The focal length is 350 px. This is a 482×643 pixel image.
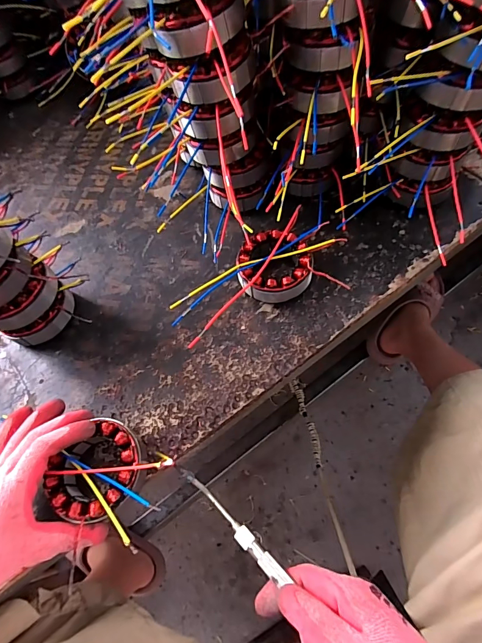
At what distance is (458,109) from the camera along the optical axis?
1.143ft

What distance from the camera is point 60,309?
15.93 inches

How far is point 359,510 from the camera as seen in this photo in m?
0.786

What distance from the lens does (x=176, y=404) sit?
1.223 feet

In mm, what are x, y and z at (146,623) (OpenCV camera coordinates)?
(-107, 344, 399)

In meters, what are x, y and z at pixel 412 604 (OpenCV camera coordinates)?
(0.181, 0.297, 0.369)

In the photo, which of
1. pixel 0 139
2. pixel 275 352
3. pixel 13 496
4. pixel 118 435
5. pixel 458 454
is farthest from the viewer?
pixel 0 139

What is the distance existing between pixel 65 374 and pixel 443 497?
20.35 inches

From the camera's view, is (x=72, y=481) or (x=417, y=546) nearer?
(x=72, y=481)

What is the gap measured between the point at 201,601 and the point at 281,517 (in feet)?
0.787

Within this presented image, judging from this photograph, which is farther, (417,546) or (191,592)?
(191,592)

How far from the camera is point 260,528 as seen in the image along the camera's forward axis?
78.9cm

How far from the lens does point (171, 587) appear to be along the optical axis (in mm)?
766

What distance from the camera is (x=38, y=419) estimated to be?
0.330 meters

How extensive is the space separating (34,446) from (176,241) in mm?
293

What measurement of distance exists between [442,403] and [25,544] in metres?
0.551

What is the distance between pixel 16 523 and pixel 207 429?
0.172m

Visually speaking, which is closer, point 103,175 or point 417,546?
point 417,546

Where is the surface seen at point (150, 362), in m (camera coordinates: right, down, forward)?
(-0.103, 0.046, 0.398)

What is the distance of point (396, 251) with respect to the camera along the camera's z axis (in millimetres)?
431

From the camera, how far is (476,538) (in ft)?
1.250

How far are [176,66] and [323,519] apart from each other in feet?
2.819

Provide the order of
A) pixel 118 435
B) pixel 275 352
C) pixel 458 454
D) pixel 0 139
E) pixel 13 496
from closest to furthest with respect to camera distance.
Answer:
pixel 13 496, pixel 118 435, pixel 275 352, pixel 458 454, pixel 0 139
